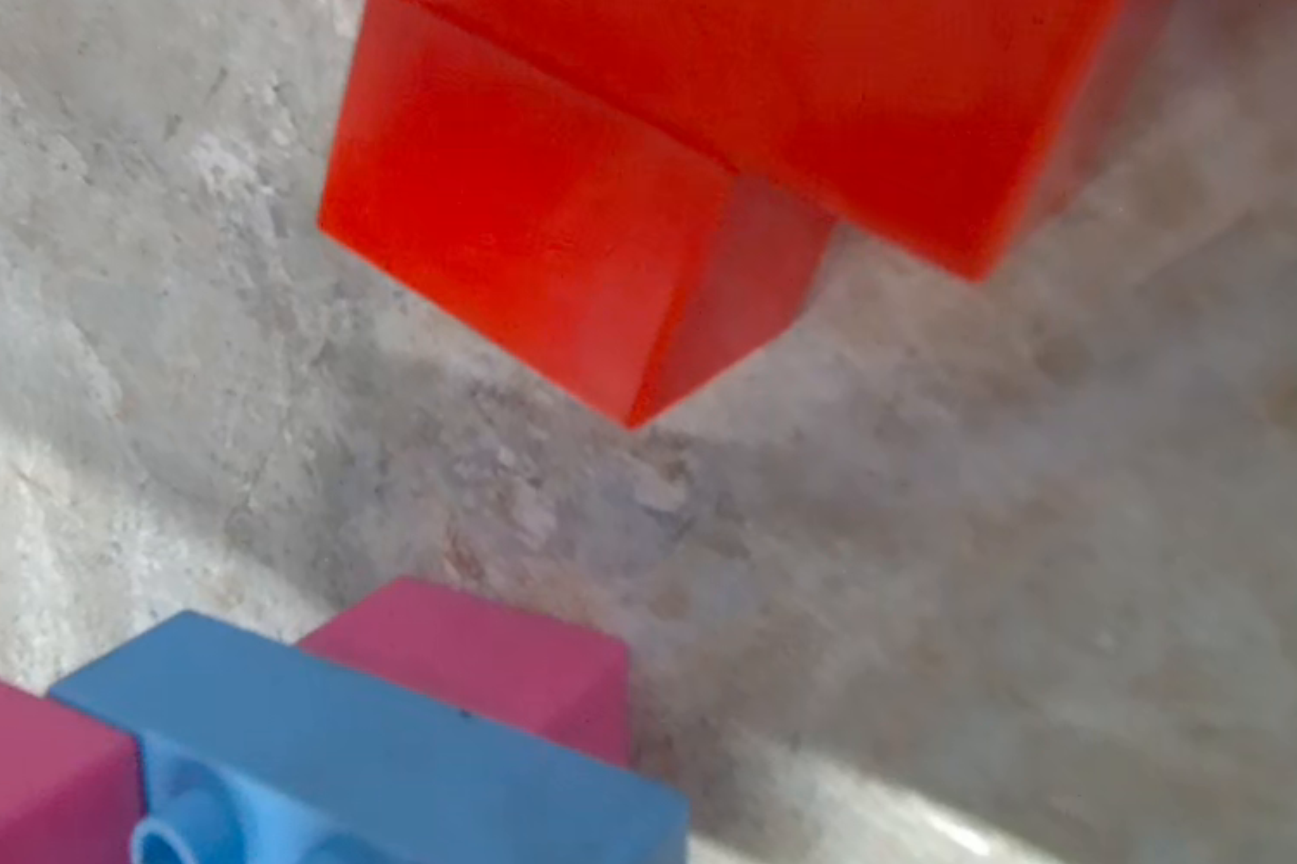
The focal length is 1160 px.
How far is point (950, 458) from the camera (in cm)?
10.1
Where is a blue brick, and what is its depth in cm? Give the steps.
Location: (320, 778)
Endpoints: (147, 810), (679, 795)
Span in pixels = sqrt((679 - 147)^2 + (810 - 795)^2) = 532 px
Actual span ≈ 4.7 cm
Distance = focal length * actual span / span in pixels = 1160 * 4.7 / 532 = 10.2 cm
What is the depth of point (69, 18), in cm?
15.3
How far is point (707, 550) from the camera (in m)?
0.117
